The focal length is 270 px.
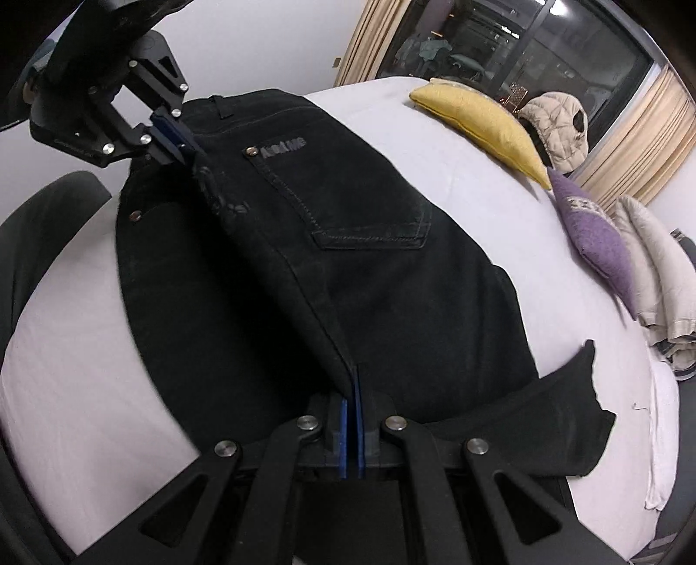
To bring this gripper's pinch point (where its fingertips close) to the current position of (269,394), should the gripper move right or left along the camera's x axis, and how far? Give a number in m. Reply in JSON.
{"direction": "left", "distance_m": 0.044}

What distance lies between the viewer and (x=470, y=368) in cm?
18.4

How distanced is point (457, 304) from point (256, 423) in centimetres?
16.8

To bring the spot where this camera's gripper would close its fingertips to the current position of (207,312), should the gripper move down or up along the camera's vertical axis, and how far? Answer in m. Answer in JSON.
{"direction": "up", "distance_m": 0.029}

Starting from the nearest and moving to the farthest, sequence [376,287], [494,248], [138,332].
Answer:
[138,332] < [376,287] < [494,248]

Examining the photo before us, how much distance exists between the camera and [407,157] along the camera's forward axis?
1.110 ft

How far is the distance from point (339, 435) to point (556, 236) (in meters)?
0.604

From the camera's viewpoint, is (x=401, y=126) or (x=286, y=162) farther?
(x=401, y=126)

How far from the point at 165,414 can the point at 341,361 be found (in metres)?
0.106

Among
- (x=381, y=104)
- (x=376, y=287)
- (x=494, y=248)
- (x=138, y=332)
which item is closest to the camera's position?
(x=138, y=332)

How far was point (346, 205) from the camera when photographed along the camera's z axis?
0.211 m

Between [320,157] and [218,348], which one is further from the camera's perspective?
[320,157]

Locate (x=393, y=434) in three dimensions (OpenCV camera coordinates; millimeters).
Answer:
(14, 42, 76)

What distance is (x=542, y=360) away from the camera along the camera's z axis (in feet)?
0.805

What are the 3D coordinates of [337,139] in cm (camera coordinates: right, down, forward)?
(-1.2, -17.7, 25.8)

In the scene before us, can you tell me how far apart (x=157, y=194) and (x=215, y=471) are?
0.214 meters

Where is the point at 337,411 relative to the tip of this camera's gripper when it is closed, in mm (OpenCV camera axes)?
(-5, 4, -38)

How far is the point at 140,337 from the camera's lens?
4.94 inches

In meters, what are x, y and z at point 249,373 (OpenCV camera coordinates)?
(-0.055, 0.041, 0.139)

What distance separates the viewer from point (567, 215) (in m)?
0.490

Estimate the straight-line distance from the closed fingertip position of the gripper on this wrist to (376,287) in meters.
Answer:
0.074

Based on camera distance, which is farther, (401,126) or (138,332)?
(401,126)

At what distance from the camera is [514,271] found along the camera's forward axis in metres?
0.299

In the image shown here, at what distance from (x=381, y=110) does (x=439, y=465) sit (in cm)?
52.6

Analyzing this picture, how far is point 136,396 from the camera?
0.368 ft

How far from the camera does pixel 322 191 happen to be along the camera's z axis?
8.39 inches

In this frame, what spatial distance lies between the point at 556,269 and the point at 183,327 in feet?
1.703
